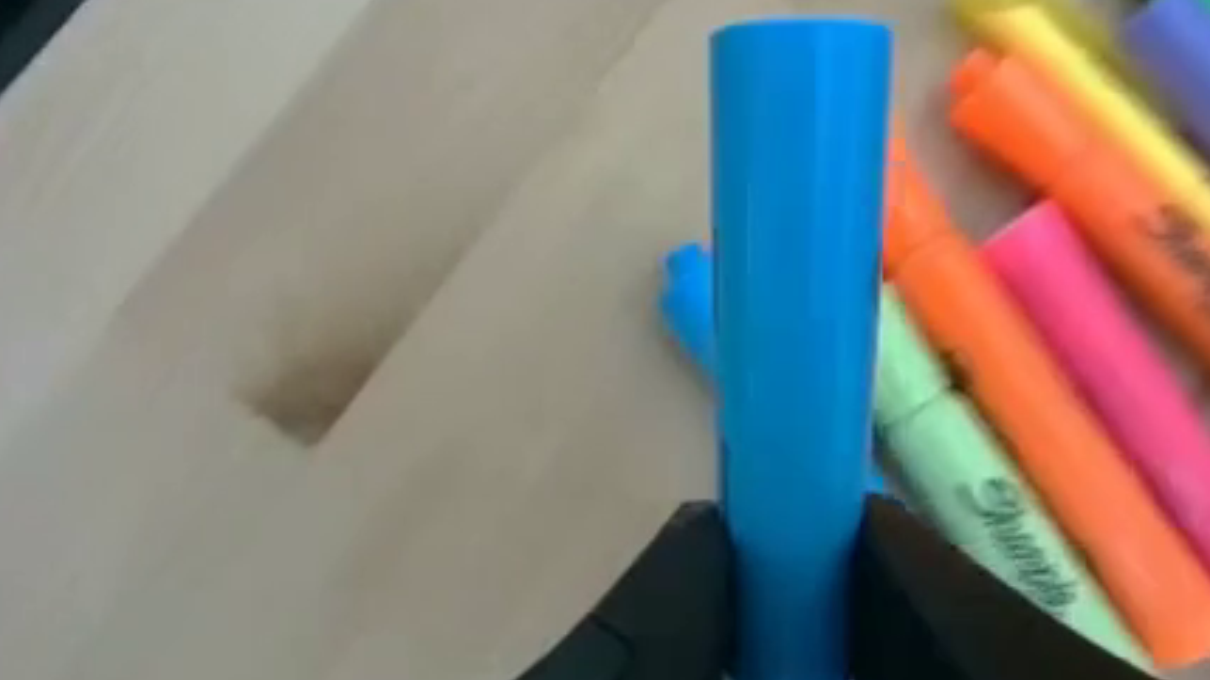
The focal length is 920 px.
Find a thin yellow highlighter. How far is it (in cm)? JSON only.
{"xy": [1008, 7], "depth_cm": 18.5}
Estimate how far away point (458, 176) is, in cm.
19.8
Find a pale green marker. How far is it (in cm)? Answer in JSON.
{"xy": [966, 483], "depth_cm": 17.7}
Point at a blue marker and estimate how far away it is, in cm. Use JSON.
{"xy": [802, 69], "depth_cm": 8.1}
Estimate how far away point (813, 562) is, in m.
0.09
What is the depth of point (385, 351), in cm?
19.4
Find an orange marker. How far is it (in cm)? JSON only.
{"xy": [1177, 613], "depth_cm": 17.4}
